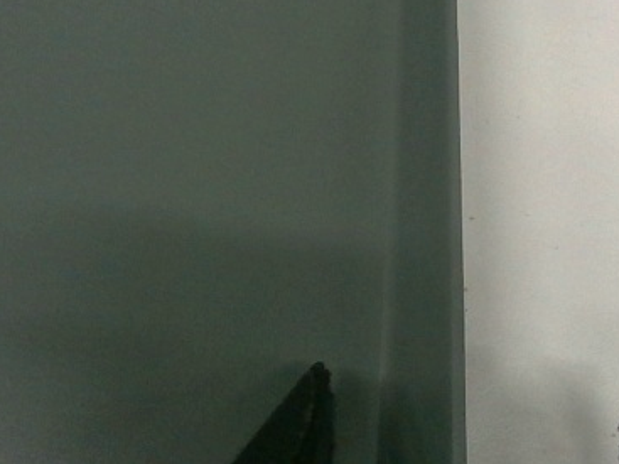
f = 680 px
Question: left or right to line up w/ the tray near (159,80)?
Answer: Left.

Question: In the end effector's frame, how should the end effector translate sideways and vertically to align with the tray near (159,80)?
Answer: Left: 57 millimeters, then up: 32 millimeters.

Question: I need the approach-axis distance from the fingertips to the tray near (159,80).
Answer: 46 millimeters.

